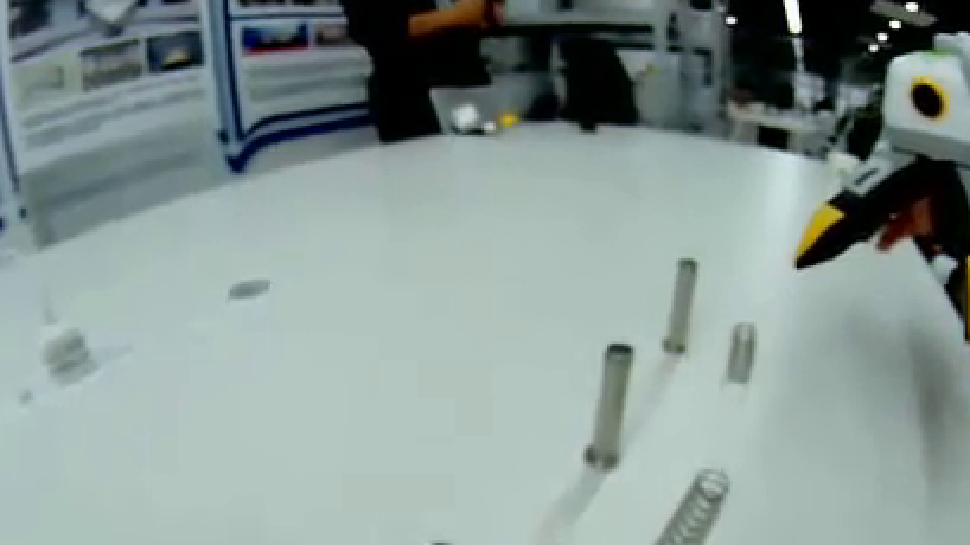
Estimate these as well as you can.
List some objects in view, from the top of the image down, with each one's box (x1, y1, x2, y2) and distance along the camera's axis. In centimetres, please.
1. metal pin: [662, 258, 697, 353], 28.0 cm
2. metal pin: [728, 322, 757, 384], 26.9 cm
3. metal pin: [586, 344, 633, 472], 20.5 cm

